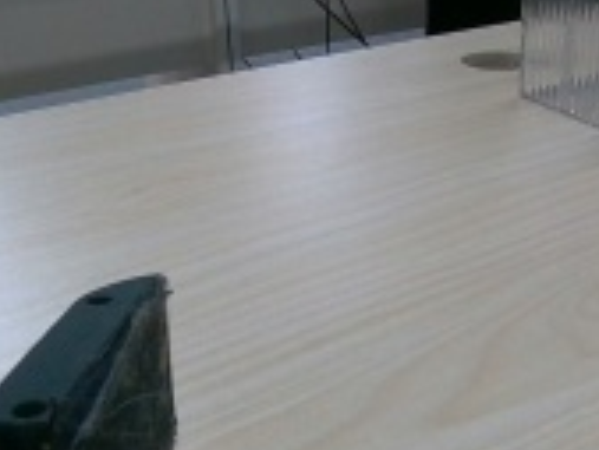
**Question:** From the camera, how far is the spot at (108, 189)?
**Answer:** roughly 357 mm

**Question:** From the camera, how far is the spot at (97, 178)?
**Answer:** roughly 369 mm

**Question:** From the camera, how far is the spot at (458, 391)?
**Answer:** roughly 218 mm

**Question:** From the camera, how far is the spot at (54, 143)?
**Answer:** roughly 414 mm

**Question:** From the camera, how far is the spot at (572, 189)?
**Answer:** roughly 337 mm

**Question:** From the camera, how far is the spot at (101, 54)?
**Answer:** roughly 1575 mm

